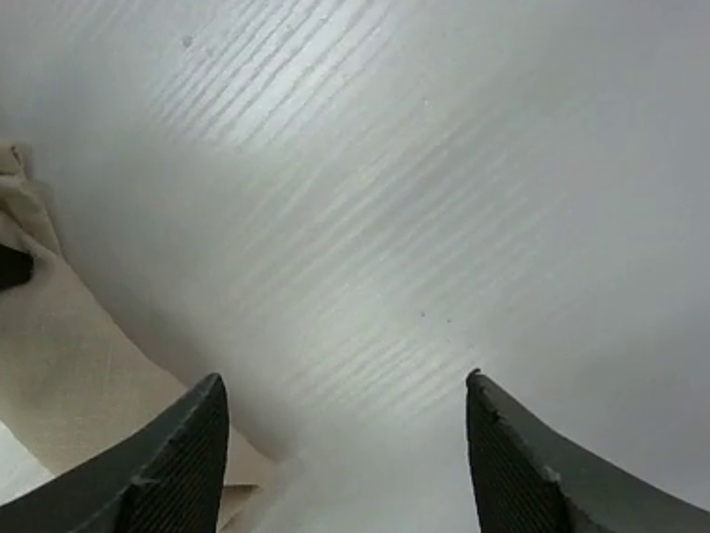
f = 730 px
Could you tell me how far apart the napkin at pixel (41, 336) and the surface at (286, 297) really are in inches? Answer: about 3.2 in
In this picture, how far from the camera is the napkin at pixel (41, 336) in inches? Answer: about 9.2 in
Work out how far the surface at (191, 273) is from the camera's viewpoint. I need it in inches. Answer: about 9.4 in
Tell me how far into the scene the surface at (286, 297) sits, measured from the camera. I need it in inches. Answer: about 9.0 in
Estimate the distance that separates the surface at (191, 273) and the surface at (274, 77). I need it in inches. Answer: about 2.7 in
